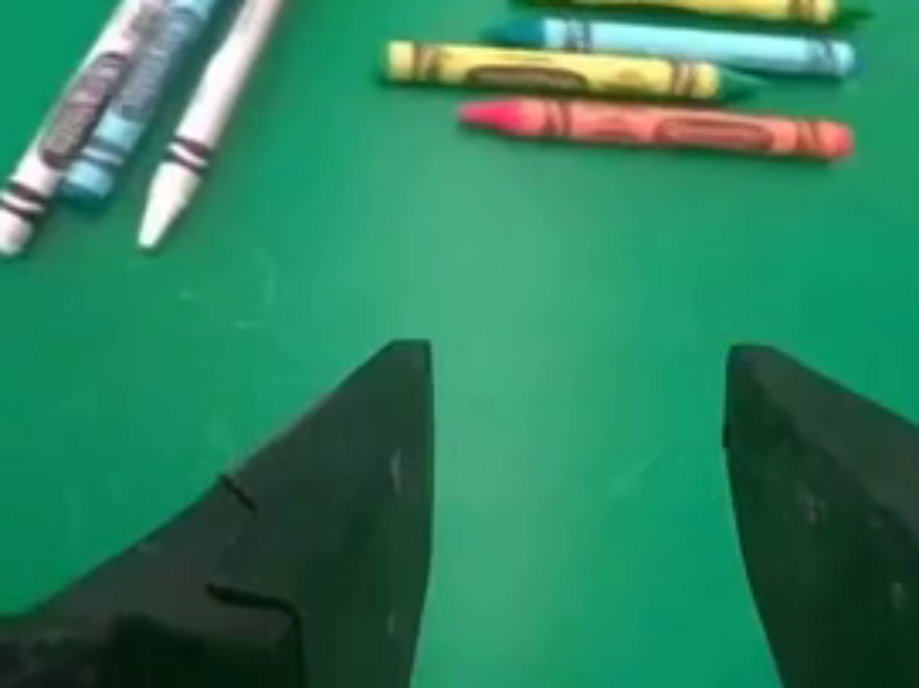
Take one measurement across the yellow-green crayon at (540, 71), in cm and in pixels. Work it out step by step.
Physical size ≈ 8.9 cm
Edge pixels: (385, 61), (757, 86)
Apparent size = √((757 - 385)² + (86 - 61)²) = 373 px
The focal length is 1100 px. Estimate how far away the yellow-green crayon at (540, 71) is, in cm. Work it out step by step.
Depth = focal length × physical size / apparent size = 1100 × 8.9 / 373 = 26.2 cm
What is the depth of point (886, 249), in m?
0.261
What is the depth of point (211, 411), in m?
0.222
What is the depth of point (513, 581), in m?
0.223
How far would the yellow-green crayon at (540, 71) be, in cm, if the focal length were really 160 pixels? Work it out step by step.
Depth = focal length × physical size / apparent size = 160 × 8.9 / 373 = 3.8 cm
